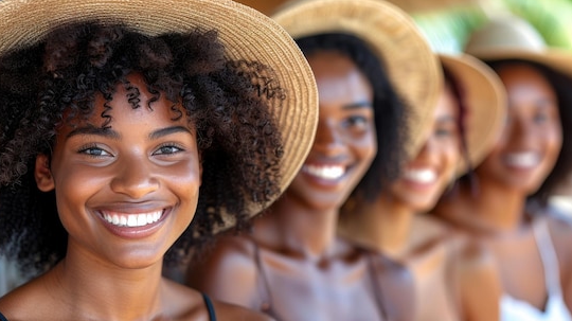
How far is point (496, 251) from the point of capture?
403cm

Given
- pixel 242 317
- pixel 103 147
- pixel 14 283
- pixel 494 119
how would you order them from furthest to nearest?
pixel 494 119 → pixel 14 283 → pixel 242 317 → pixel 103 147

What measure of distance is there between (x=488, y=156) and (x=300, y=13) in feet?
4.98

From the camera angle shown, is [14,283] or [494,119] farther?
[494,119]

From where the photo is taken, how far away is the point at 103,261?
6.56 ft

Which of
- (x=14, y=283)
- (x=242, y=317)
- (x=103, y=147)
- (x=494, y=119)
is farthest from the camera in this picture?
(x=494, y=119)

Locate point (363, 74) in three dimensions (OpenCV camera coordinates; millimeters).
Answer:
(260, -287, 2995)

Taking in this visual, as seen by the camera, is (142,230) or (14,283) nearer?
(142,230)

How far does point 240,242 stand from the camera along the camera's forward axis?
2.80 meters

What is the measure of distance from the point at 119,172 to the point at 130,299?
35 centimetres

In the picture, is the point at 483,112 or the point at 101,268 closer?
the point at 101,268

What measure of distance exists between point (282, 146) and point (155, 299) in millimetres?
507

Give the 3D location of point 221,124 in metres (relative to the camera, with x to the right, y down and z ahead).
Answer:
(-0.15, -0.08, 2.05)

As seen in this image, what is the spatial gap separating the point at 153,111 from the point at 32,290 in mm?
488

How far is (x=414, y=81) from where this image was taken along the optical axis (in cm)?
341

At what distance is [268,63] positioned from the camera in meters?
2.16

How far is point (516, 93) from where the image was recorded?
392 cm

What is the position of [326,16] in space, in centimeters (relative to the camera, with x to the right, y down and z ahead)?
(13, -47, 294)

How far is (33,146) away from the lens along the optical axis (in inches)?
76.6

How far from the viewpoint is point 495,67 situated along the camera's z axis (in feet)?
13.2

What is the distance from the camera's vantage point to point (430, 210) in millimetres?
4125

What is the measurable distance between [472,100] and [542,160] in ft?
1.37

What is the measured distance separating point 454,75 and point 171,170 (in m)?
2.08
